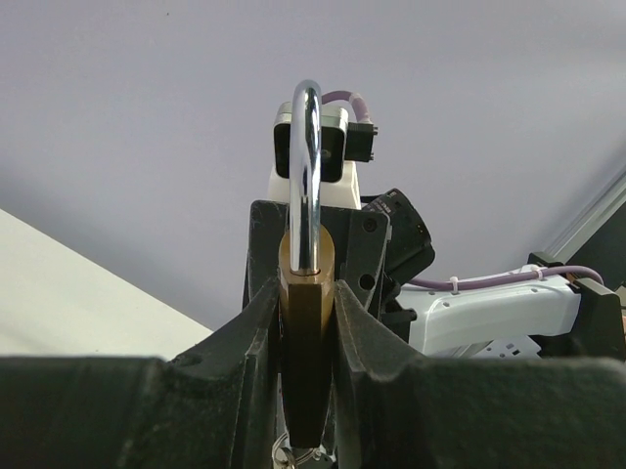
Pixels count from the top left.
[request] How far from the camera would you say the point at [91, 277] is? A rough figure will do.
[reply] The point at [91, 277] sits about 57cm away.
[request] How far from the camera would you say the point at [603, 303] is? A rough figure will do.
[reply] The point at [603, 303] sits about 35cm away.
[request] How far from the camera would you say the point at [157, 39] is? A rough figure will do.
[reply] The point at [157, 39] sits about 56cm away.
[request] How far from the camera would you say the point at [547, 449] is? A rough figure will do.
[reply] The point at [547, 449] sits about 3cm away.
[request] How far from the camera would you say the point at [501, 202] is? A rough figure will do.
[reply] The point at [501, 202] sits about 69cm away.
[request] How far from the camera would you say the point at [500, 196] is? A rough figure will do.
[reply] The point at [500, 196] sits about 69cm away.
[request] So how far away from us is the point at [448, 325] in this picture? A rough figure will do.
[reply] Depth: 35cm.
